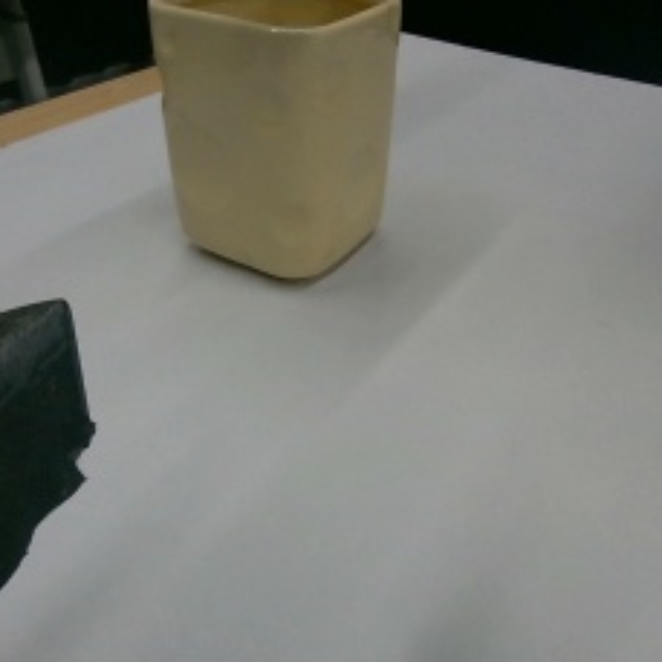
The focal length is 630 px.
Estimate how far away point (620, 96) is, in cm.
52.0
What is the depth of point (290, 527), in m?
0.190
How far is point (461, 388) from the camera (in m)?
0.240
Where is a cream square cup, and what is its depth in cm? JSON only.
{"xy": [276, 65], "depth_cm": 22.3}
